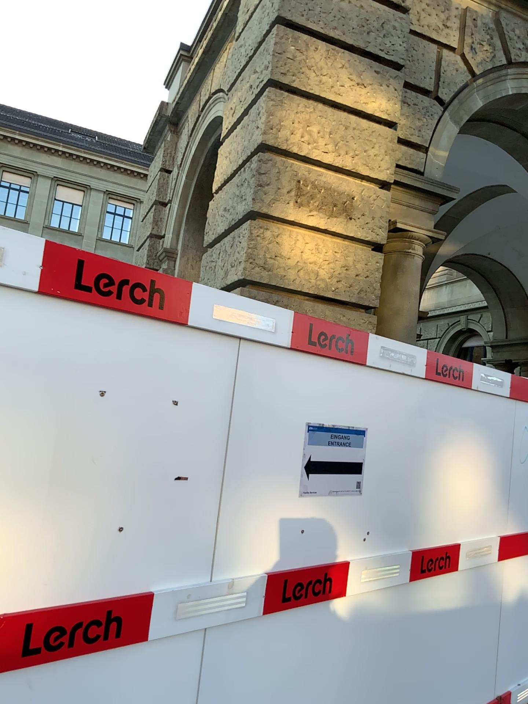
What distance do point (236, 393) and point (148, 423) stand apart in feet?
1.24

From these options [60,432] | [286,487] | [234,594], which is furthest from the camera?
[286,487]

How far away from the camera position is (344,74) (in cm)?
462

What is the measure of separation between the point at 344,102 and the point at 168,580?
12.8 feet

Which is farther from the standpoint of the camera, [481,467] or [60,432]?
[481,467]

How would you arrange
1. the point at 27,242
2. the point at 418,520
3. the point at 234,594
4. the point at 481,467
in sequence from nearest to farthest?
the point at 27,242 → the point at 234,594 → the point at 418,520 → the point at 481,467

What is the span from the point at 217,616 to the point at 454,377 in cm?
184

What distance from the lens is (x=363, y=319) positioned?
4613 millimetres

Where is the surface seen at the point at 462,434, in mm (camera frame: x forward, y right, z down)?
(3268, 1112, 503)

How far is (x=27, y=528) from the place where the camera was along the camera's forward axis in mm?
1583

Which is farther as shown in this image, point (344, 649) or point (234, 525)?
point (344, 649)

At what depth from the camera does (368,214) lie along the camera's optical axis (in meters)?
4.65

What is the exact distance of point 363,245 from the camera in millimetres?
4598

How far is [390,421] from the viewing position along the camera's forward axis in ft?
9.16

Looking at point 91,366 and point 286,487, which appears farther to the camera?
point 286,487

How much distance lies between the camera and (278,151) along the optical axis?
4371 mm

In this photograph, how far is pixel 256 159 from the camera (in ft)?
14.3

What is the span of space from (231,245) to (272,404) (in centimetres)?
245

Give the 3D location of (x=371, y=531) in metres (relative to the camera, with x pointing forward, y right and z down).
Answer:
(2.69, 0.50, 0.86)

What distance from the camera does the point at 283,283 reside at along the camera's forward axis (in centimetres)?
430

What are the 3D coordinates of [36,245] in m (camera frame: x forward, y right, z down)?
(1.60, -0.62, -0.27)

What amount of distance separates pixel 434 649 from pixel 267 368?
197 centimetres

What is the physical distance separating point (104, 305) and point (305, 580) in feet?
4.56
